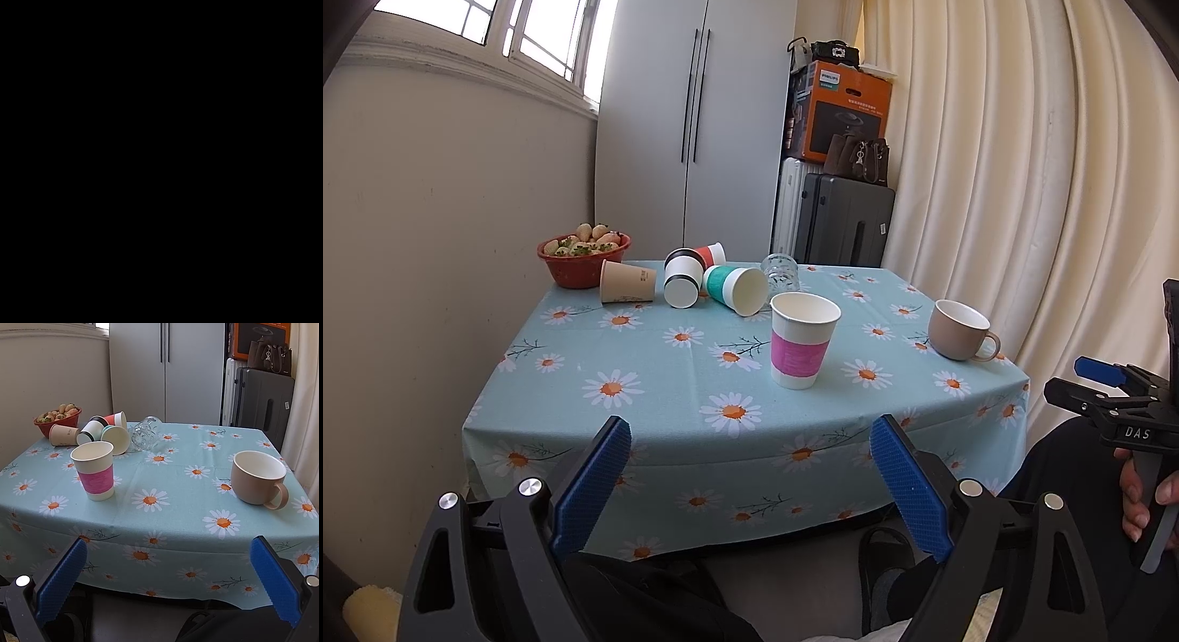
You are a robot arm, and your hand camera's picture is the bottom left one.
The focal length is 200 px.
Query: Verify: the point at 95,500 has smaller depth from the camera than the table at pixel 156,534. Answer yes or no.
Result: no
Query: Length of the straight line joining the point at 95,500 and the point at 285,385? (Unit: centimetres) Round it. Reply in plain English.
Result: approx 129 cm
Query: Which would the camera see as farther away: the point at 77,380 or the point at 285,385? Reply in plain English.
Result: I think the point at 77,380.
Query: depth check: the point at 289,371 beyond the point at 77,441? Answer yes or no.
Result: yes
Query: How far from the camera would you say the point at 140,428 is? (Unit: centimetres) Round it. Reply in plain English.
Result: I'd say 49 cm.
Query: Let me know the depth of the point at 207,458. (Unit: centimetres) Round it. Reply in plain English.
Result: Its depth is about 48 cm.
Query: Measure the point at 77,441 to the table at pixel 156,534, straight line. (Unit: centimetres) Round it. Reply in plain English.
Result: I get 38 cm.
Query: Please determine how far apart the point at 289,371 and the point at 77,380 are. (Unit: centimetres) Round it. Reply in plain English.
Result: My estimate is 144 cm.
